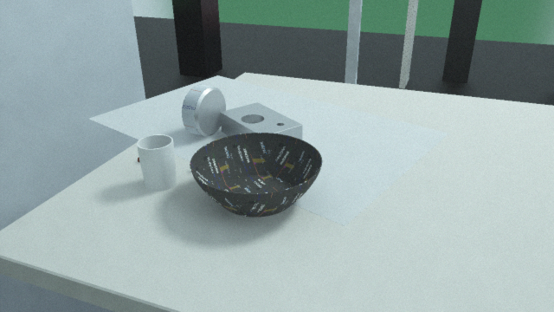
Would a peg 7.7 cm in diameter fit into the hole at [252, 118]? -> Nope
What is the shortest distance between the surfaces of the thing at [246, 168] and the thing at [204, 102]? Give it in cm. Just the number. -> 11.0
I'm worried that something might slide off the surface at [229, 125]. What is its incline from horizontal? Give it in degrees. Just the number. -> 90
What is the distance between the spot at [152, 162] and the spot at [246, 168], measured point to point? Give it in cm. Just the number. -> 13.3
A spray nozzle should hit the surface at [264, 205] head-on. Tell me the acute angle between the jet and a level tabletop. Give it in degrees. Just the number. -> 32
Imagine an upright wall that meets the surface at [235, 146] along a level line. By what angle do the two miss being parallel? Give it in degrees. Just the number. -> 27
